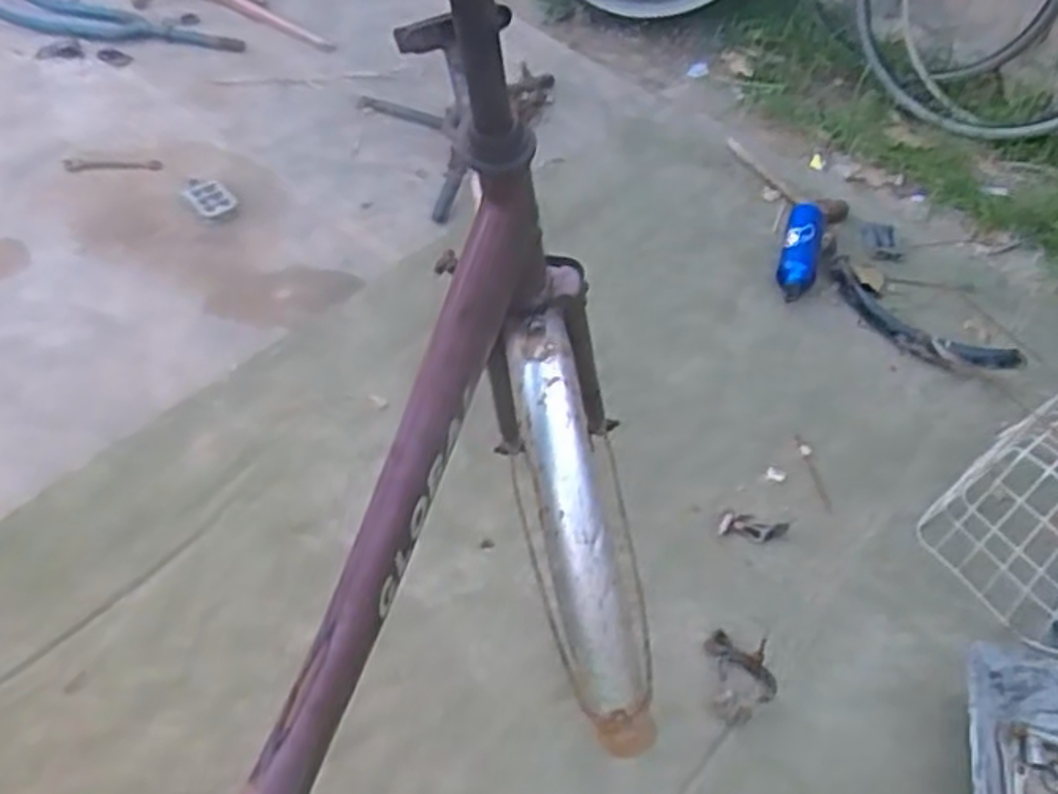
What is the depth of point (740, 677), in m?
1.174
